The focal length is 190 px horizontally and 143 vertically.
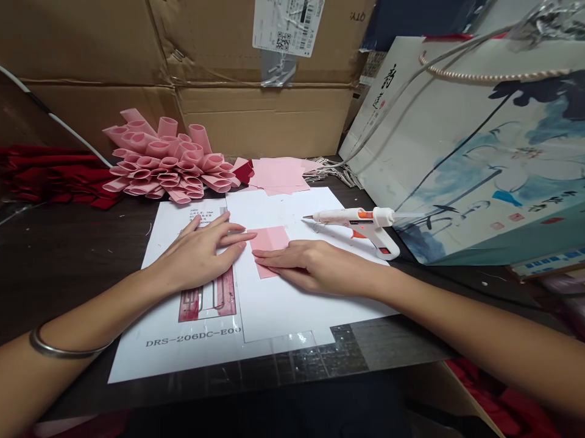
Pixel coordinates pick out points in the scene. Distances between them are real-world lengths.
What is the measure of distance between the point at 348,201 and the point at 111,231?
40.3cm

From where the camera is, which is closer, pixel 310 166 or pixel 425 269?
pixel 425 269

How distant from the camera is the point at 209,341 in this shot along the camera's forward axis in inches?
7.29

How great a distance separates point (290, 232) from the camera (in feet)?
1.024

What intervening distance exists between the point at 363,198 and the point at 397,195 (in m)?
0.072

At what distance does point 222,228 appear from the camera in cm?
23.9

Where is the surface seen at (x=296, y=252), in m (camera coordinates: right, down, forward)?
(0.003, 0.051, 0.230)

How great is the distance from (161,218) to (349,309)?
0.316 m

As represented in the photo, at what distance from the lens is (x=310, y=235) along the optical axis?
0.314m

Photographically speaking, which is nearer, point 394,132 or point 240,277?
point 240,277

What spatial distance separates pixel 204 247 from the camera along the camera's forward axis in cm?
20.9

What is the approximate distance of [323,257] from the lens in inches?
8.41

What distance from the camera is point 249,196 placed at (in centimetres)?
35.6

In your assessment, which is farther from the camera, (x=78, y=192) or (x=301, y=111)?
(x=301, y=111)

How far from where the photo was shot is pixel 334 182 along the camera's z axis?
43.9 centimetres

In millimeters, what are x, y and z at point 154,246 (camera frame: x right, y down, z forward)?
(-196, 53, 251)

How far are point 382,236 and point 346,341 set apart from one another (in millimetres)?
164

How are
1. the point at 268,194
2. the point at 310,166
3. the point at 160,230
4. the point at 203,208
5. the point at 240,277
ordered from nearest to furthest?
the point at 240,277 → the point at 160,230 → the point at 203,208 → the point at 268,194 → the point at 310,166

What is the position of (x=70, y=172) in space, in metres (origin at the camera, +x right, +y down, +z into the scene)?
(-0.353, -0.099, 0.266)

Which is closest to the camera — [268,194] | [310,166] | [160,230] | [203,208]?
[160,230]

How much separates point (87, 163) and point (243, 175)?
28.3 cm

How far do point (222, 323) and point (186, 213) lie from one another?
8.67 inches

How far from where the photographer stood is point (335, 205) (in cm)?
37.7
